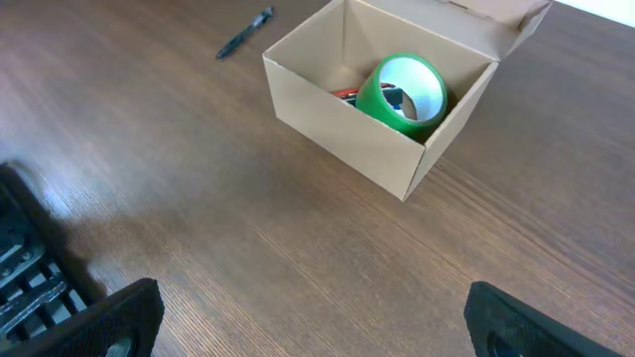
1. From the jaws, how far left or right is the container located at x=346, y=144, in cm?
Estimate: 3.2 centimeters right.
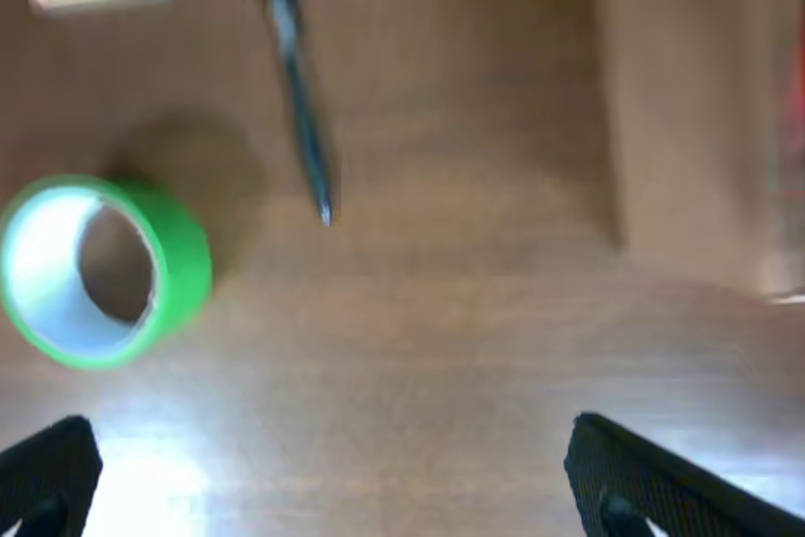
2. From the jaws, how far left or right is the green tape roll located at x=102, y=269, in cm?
Estimate: 13.5 centimeters left.
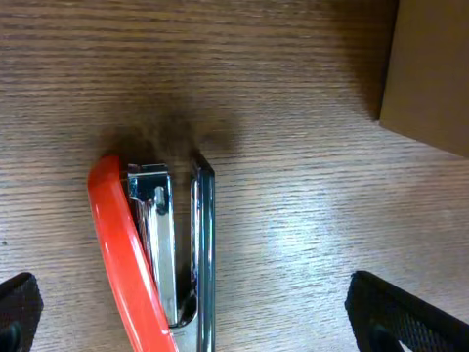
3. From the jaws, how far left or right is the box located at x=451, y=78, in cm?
Estimate: 7.6 centimeters right.
